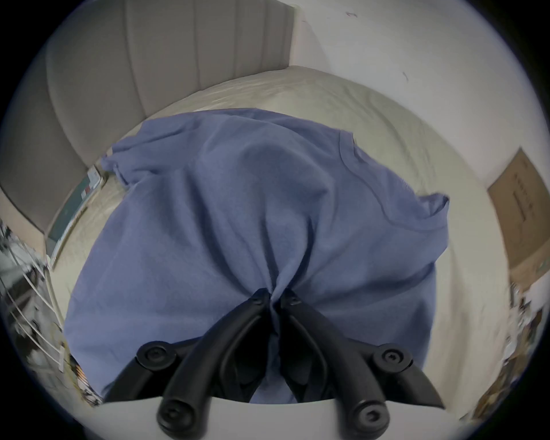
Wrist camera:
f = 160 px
From the lens, the point at 135,214 is about 111 millimeters away.
From the lens, the point at 382,255 is about 118 millimeters away.
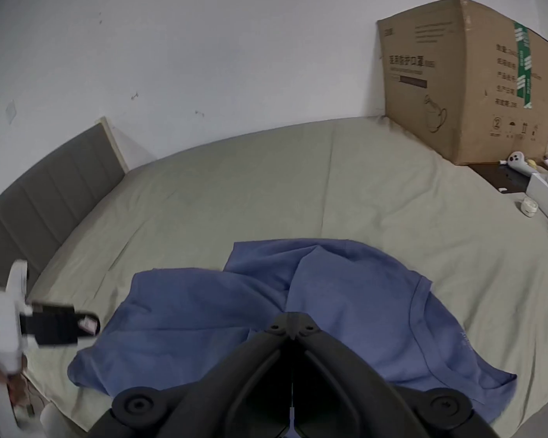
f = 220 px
From the lens, the point at 179,372 is about 225 millimeters away.
From the lens, the point at 176,63 is about 839 millimeters away.
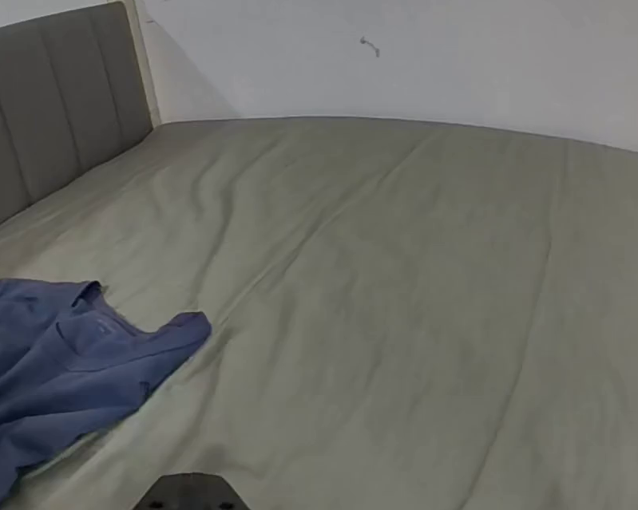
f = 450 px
From the lens, the point at 307,148 is about 848 millimeters away.
From the lens, the point at 322,467 is about 289 millimeters away.
